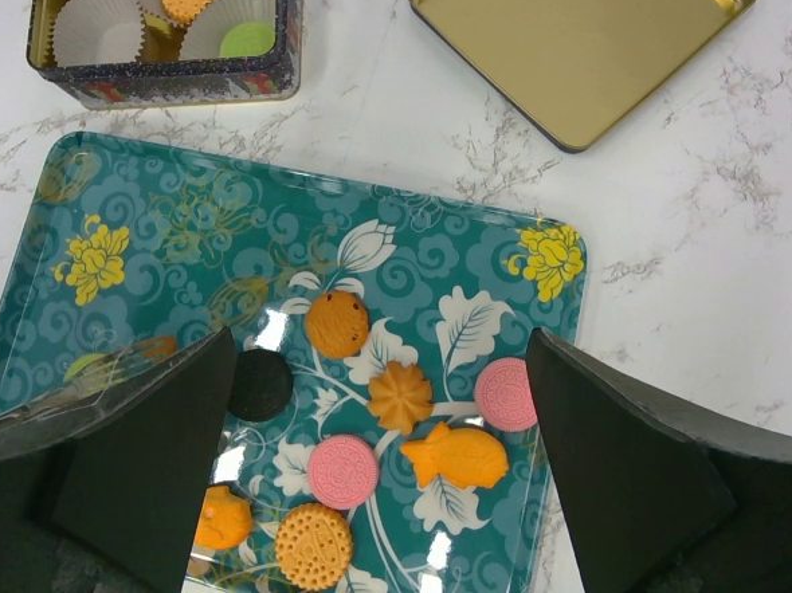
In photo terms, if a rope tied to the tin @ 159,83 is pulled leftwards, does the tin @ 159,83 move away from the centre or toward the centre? away from the centre
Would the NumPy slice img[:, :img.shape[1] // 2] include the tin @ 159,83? yes
